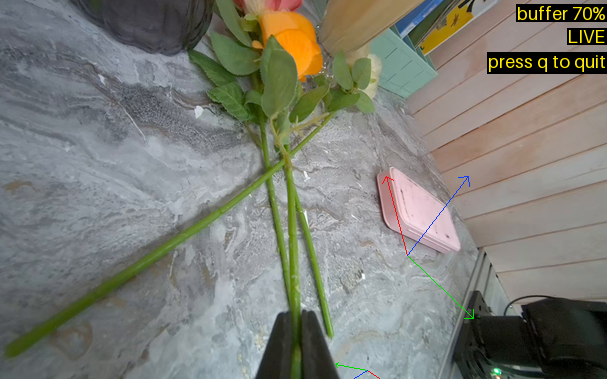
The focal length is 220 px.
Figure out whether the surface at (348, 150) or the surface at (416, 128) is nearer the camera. the surface at (348, 150)
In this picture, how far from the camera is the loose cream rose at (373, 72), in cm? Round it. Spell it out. thirty-seven centimetres
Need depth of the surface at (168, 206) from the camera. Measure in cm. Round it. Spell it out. fourteen centimetres
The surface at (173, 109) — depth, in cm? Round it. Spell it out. seventeen centimetres
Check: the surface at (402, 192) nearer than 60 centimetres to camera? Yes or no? yes
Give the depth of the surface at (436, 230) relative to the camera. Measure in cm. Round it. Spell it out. thirty-four centimetres
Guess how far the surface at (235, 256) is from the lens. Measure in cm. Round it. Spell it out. sixteen centimetres
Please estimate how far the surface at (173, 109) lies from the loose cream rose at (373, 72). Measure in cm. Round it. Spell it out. thirty-two centimetres
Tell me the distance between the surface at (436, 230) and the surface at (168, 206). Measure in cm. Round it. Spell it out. thirty-six centimetres
